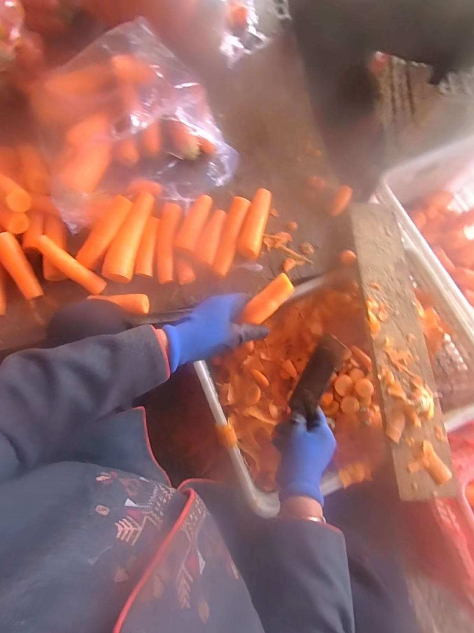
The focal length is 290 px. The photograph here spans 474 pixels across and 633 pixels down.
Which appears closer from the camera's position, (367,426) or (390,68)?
(367,426)

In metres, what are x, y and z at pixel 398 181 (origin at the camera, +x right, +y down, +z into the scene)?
(0.397, -0.333, 0.715)

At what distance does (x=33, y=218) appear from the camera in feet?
1.832

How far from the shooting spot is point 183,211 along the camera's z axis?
1.892ft

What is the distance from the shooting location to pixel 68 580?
17.0 centimetres

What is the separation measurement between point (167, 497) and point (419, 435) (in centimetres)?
43.6

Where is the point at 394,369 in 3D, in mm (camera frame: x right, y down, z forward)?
(285, 97, 527)

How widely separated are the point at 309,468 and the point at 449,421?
0.332 metres

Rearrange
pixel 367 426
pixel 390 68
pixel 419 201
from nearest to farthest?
pixel 367 426 → pixel 419 201 → pixel 390 68

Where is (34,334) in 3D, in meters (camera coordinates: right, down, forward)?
(-0.394, 0.034, 0.563)

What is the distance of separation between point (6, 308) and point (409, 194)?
98.9 centimetres

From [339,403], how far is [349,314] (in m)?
0.185

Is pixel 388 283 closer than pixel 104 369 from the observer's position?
No

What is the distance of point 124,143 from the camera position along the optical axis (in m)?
0.571

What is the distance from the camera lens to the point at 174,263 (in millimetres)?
563

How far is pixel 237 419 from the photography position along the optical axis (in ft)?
1.967

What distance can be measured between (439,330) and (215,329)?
0.496m

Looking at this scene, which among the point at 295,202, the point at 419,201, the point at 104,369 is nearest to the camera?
the point at 104,369

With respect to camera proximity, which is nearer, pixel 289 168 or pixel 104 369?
pixel 104 369

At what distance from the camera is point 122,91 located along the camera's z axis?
0.575 metres

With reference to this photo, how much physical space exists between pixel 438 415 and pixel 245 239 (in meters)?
0.467

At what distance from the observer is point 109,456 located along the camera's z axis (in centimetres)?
42.1

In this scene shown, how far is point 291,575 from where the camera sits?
0.318 m
